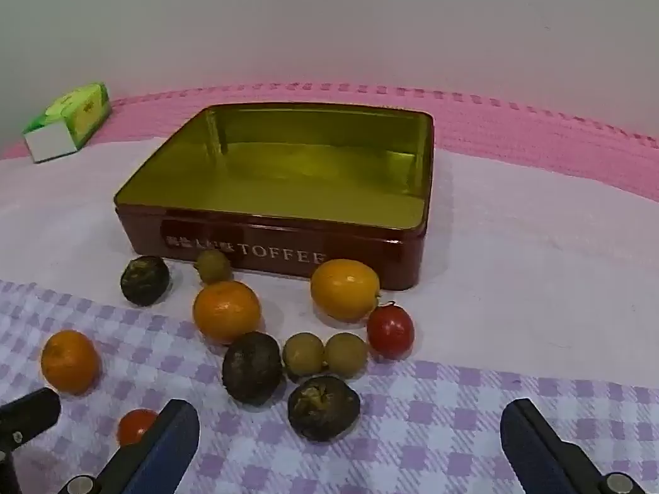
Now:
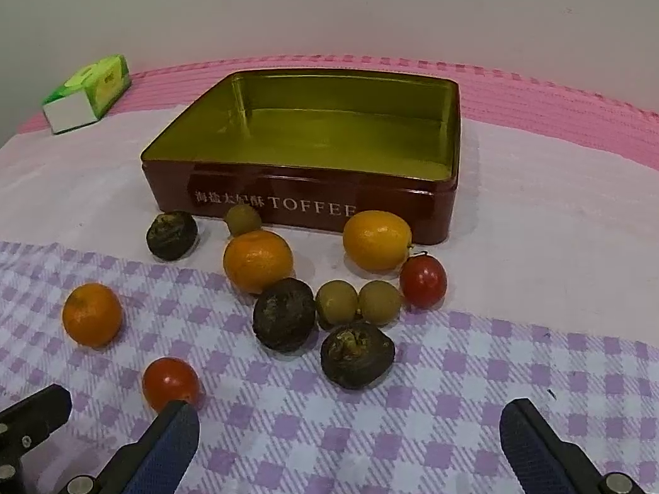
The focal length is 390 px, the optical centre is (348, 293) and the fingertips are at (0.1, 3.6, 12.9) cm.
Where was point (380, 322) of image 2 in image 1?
[347, 375]
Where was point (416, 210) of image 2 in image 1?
[385, 253]
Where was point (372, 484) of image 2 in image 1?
out of view
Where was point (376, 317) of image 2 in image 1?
[342, 369]
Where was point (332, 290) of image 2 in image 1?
[298, 344]
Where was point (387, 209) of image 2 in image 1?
[355, 258]
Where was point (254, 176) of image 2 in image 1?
[224, 223]
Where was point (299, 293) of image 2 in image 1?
[264, 349]
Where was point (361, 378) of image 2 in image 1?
[327, 431]
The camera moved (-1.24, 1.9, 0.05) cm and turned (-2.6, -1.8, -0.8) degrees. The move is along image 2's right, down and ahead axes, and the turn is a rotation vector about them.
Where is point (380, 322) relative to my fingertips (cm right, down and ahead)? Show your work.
Same point in image 1: (347, 375)
Lens distortion: small
Without the rotation = (347, 375) rotated by (2.6, 1.8, 0.8) degrees = (358, 357)
Parallax in y = 357 − 322 = 35 px
Pixels from centre = 357 − 293 = 64 px
Depth = (focal length × move down − pixels from centre × move ahead) / parallax = (390 × 1.9 − 64 × 0.05) / 35 = (741 − 3.2) / 35 = 737.8 / 35 = 21.1 cm
Right of the camera = (x − centre x) × depth / focal length = (380 − 348) × 21.1 / 390 = 1.7 cm
Down from the camera = (y − centre y) × depth / focal length = (322 − 293) × 21.1 / 390 = 1.6 cm
From the fingertips = (right, down, depth) − fingertips = (1.7, 1.6, 21.1) − (0.1, 3.6, 12.9) = (1.6, -2.0, 8.2) cm
Between the fingers? no
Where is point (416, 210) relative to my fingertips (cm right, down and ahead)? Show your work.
Same point in image 1: (385, 253)
Lens distortion: too large to triangulate
Estimated depth ≈ 23.3 cm
Right of the camera = (x − centre x) × depth / focal length = (416 − 348) × 23.3 / 390 = 4.1 cm
Down from the camera = (y − centre y) × depth / focal length = (210 − 293) × 23.3 / 390 = -5.0 cm
From the fingertips = (right, down, depth) − fingertips = (4.1, -5.0, 23.3) − (0.1, 3.6, 12.9) = (4.0, -8.6, 10.4) cm
Between the fingers? no
